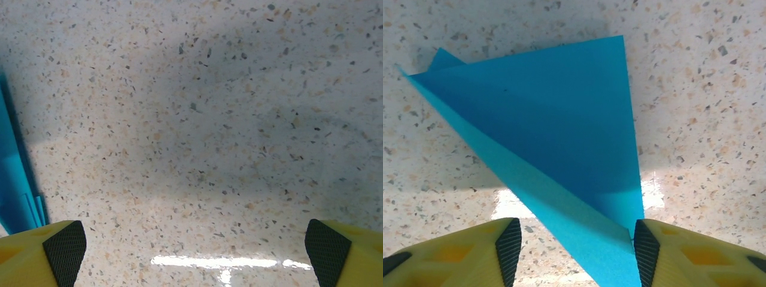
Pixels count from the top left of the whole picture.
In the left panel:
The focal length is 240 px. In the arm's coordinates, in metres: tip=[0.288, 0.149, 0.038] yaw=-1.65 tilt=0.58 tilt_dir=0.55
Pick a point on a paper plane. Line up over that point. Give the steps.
Paper plane: pixel (12, 179)
Going straight down, the gripper lands at: (216, 212)
Offset right in the image ~ -0.152 m
Offset up in the image ~ 0.011 m
Image right, in the arm's axes = (cos(yaw), sin(yaw)) = (cos(-1.65), sin(-1.65)) = (-0.079, -0.997)
Image up, in the arm's axes = (-sin(yaw), cos(yaw)) = (0.997, -0.079)
Move = offset right * image right + offset up * image up = -0.152 * (-0.079, -0.997) + 0.011 * (0.997, -0.079) = (0.023, 0.151) m
Target = tip + move = (0.288, 0.149) + (0.023, 0.151) = (0.311, 0.300) m
Length of the move = sqrt(0.023**2 + 0.151**2) = 0.153 m
Lined up before the move (within 0.02 m)? 0.153 >= 0.02, so no
